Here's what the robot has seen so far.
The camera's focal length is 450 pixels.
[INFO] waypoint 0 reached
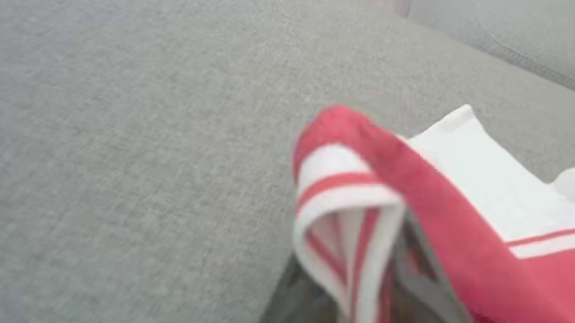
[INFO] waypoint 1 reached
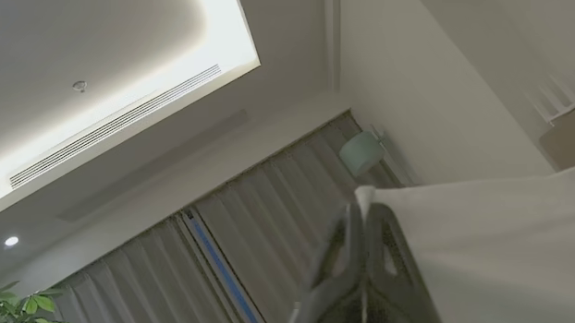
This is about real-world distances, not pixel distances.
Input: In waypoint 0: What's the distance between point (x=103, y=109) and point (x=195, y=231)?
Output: 6.7 centimetres
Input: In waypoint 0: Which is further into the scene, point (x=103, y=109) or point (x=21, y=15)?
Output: point (x=21, y=15)
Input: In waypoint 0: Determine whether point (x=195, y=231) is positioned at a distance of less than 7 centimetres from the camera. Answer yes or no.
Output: no
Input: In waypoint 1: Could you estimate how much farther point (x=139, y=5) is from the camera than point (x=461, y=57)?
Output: 63.5 centimetres
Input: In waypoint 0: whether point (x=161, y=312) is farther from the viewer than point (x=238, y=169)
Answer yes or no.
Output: no
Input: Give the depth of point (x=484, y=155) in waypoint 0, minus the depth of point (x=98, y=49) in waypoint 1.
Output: -226.5 centimetres
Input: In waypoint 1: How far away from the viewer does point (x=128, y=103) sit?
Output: 294.8 centimetres
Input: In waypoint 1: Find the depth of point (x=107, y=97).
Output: 280.7 centimetres
